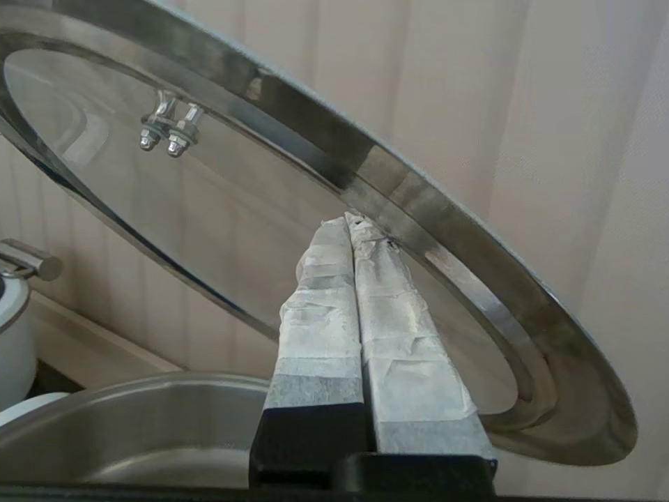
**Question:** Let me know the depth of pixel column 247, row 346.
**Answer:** approx. 493mm

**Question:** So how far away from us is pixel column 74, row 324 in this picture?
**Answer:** approx. 642mm

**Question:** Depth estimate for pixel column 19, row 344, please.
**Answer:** approx. 478mm

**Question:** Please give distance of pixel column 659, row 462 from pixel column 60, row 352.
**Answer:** approx. 669mm

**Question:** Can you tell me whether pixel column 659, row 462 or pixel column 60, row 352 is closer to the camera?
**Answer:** pixel column 659, row 462

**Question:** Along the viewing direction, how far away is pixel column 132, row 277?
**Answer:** approx. 572mm

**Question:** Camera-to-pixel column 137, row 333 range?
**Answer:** approx. 599mm

